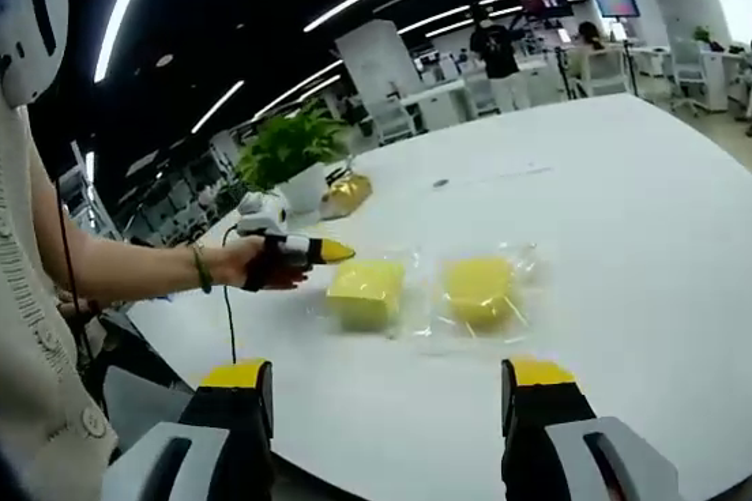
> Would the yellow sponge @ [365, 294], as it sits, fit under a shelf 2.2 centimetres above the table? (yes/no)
no
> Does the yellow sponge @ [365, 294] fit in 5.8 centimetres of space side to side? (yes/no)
no
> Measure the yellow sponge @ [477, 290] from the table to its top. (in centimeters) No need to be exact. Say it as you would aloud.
four centimetres
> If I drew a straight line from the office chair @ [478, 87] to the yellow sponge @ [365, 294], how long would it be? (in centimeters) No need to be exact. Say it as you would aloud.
three hundred twelve centimetres
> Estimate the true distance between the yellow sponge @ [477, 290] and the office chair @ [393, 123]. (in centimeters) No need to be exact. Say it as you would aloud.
three hundred forty-seven centimetres
